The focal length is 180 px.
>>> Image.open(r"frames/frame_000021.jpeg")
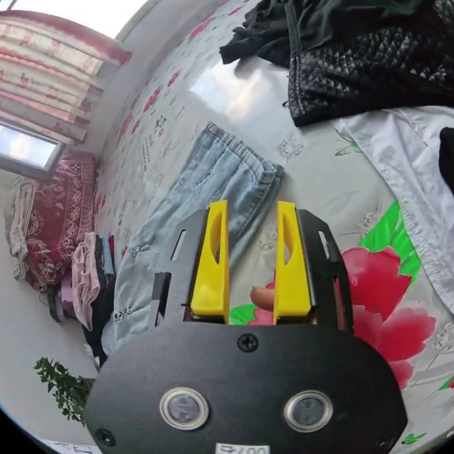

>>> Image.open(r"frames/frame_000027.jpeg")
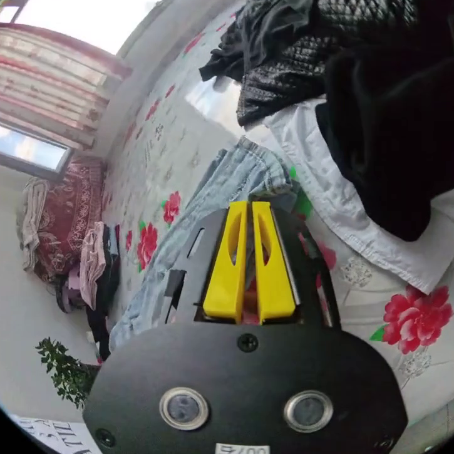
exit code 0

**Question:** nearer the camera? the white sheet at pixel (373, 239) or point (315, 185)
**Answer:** white sheet at pixel (373, 239)

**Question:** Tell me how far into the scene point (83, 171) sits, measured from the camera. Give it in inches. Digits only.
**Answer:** 55.8

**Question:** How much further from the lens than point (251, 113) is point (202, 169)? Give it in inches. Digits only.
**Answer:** 4.2

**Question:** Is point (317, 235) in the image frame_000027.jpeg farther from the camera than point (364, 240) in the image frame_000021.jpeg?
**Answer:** Yep.

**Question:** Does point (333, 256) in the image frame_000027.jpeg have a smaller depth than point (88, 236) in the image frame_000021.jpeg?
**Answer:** Yep.

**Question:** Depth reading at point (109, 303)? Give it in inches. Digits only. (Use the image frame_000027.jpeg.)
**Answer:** 32.5

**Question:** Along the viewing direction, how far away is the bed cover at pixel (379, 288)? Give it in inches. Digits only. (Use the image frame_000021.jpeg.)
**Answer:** 5.5

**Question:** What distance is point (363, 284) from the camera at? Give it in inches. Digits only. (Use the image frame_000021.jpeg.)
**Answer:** 6.0

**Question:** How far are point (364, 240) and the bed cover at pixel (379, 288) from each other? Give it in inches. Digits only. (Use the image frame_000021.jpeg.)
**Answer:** 2.3

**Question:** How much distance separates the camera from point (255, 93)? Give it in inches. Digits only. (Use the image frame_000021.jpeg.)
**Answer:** 11.6

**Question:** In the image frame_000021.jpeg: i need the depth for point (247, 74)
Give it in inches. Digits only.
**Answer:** 12.7

